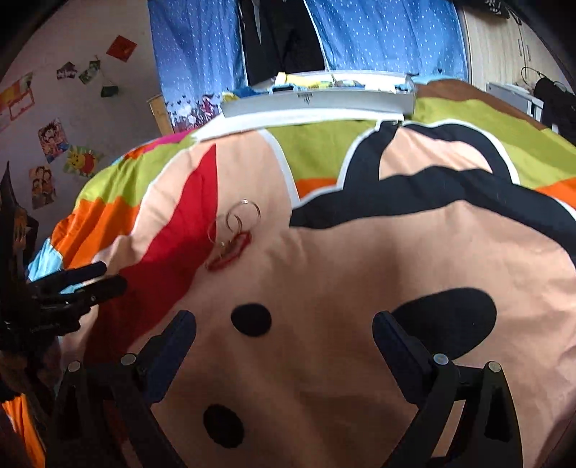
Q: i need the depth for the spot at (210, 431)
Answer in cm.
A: Around 8.8 cm.
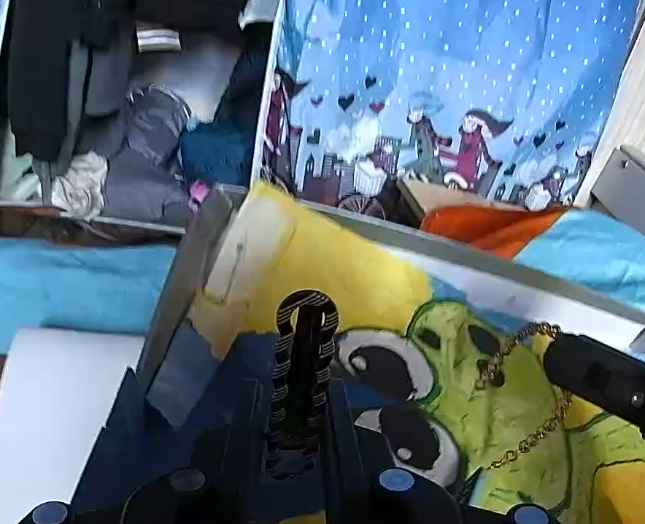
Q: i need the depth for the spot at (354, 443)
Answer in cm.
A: Around 9.0 cm.
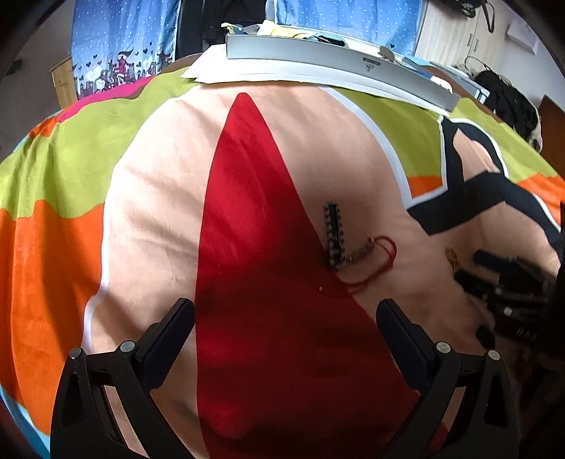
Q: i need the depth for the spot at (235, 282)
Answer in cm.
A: Around 13.8 cm.
